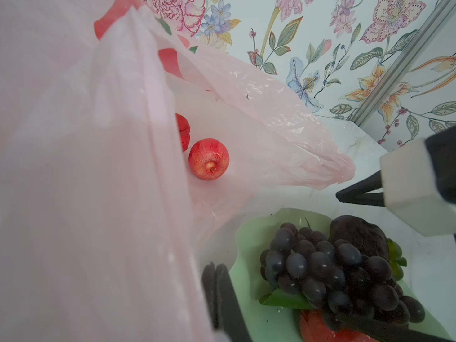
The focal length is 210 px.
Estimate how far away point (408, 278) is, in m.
0.318
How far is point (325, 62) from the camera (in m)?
0.654
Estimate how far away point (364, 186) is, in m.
0.187
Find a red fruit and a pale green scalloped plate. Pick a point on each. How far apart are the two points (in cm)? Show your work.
Red fruit: pixel (209, 154), depth ~ 30.1 cm
Pale green scalloped plate: pixel (271, 322), depth ~ 20.7 cm
Gap across the image ~ 17.1 cm
Depth gap = 30.1 - 20.7 = 9.4 cm
Total distance = sqrt(gap across the image**2 + depth gap**2) = sqrt(17.1**2 + 9.4**2) = 19.5 cm
